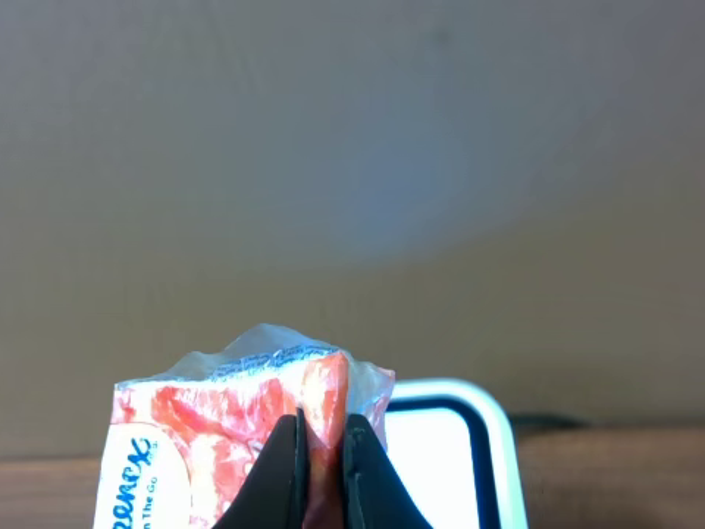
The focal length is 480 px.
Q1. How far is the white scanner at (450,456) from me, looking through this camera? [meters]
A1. 0.168

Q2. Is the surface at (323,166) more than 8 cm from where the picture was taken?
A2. yep

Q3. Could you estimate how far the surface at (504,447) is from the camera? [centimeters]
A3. 16.6

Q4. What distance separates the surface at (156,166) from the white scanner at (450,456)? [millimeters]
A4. 171

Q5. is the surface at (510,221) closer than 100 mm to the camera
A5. nope

